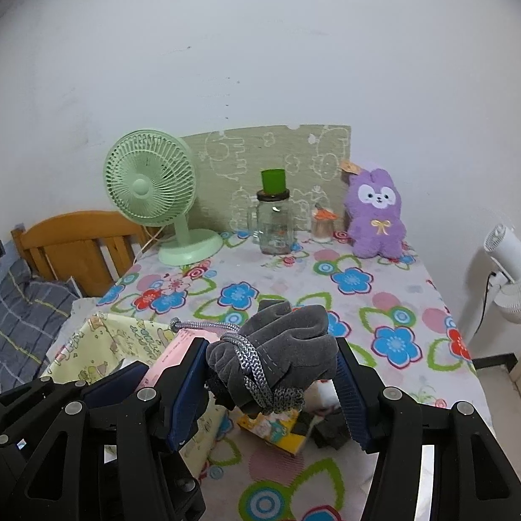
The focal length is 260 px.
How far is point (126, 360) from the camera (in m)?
0.341
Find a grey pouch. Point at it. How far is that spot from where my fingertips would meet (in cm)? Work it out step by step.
Where the fingertips would meet: at (271, 348), depth ≈ 12.9 cm
Grey pouch: at (284, 351), depth ≈ 9.9 cm
Ahead = object depth − fingertip depth = 9.9 − 12.9 = -3.0 cm
Right of the fingertips ≈ 0.5 cm
Down from the fingertips ≈ -0.8 cm
Straight-line distance = √(ahead² + right² + down²) = √((-3.0)² + 0.5² + (-0.8)²) = 3.1 cm
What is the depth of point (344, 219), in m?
0.673
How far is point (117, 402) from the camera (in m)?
0.123
